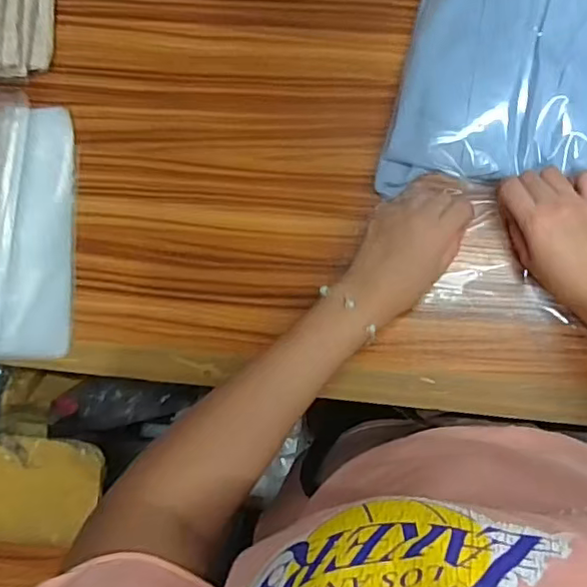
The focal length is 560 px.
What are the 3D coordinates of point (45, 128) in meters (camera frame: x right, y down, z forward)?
(-0.230, -0.160, 0.580)

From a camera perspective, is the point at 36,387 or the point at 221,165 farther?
the point at 36,387

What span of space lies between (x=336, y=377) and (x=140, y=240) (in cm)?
22.4

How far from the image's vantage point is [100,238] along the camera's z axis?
55.6 cm

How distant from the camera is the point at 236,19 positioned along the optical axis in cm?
54.9

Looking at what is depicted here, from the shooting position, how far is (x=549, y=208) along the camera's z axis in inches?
16.05

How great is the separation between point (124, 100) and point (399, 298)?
0.330 m

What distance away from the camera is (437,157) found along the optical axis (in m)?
0.475

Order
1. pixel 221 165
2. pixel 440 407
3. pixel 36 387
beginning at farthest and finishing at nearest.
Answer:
pixel 36 387, pixel 221 165, pixel 440 407

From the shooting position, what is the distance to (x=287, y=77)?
53.5 centimetres

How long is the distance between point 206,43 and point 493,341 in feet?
1.279

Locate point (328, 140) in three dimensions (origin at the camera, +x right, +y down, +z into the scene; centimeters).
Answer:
(3.6, -14.3, 52.2)

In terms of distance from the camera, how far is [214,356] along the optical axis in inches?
21.13

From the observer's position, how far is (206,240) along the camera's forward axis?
542 millimetres

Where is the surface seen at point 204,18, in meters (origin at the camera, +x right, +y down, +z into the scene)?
(-0.080, -0.267, 0.556)

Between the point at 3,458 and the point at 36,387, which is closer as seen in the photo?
the point at 3,458

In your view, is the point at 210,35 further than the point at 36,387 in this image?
No

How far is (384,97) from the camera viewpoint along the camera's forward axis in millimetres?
506

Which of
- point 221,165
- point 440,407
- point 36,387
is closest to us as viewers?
point 440,407

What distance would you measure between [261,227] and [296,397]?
18.7 cm

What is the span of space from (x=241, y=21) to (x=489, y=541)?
507mm

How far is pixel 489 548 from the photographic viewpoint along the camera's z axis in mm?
208

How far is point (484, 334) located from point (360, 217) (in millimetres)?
152
